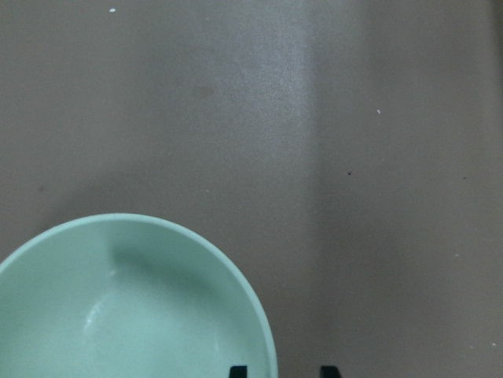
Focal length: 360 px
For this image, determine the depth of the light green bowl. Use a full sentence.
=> As far as I can tell, the light green bowl is 19.9 cm from the camera.
